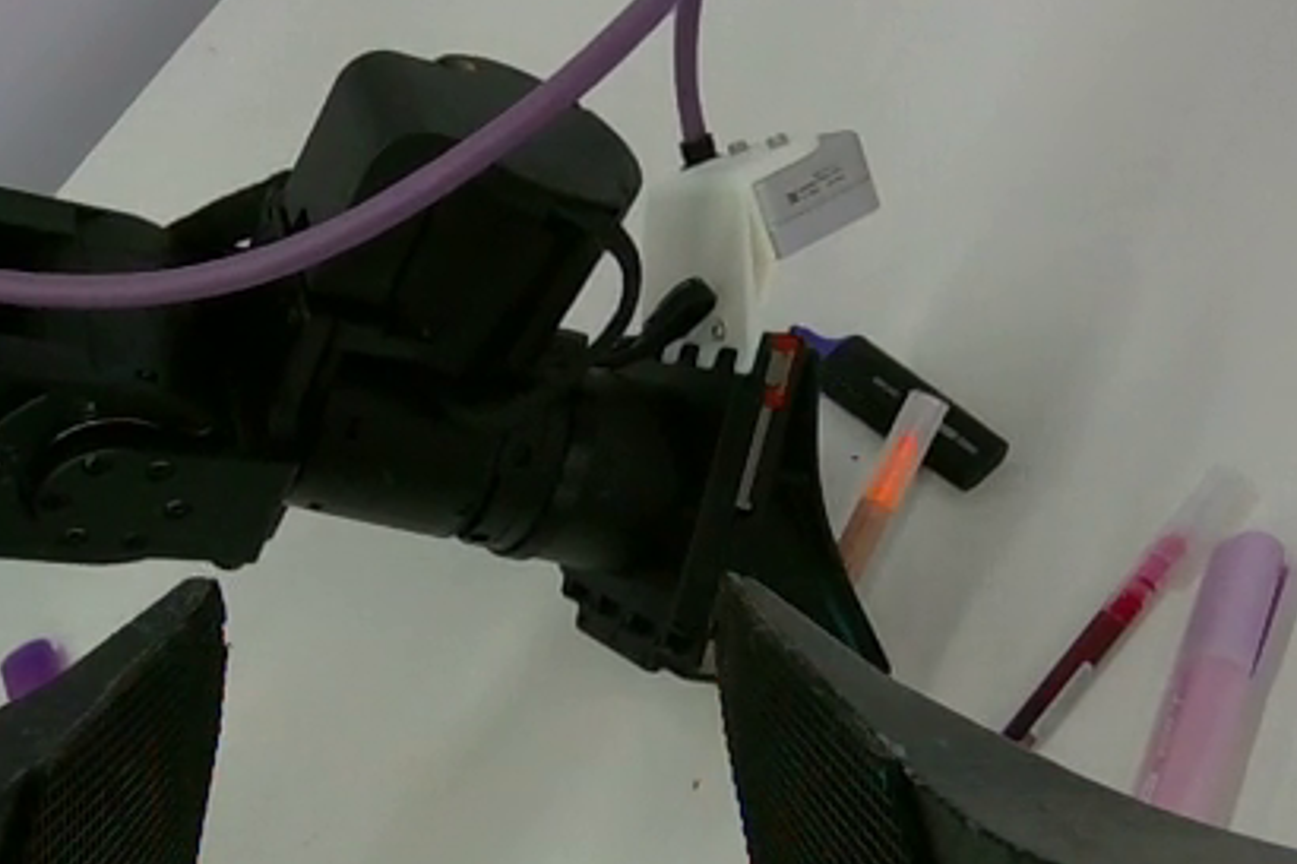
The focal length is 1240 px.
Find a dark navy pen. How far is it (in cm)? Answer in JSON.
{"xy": [960, 438], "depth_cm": 43.9}
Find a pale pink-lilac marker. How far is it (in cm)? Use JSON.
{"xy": [1216, 675], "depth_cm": 36.0}
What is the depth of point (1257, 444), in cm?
41.1
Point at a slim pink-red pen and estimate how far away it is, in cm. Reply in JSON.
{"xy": [1105, 628], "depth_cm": 39.0}
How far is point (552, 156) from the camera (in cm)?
26.7
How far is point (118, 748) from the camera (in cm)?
10.5
